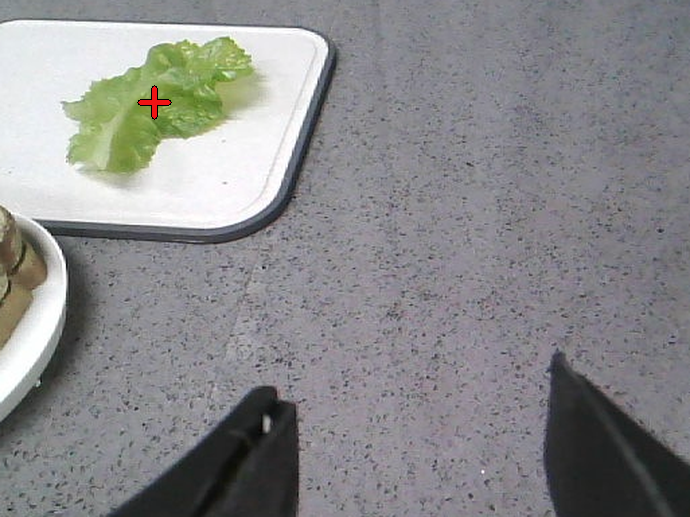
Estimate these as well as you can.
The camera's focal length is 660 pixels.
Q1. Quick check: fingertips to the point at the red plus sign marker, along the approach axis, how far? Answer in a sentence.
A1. That'd be 36.7 centimeters.

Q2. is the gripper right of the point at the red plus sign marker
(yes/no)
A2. yes

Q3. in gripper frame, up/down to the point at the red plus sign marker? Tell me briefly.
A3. About 0.3 centimeters up.

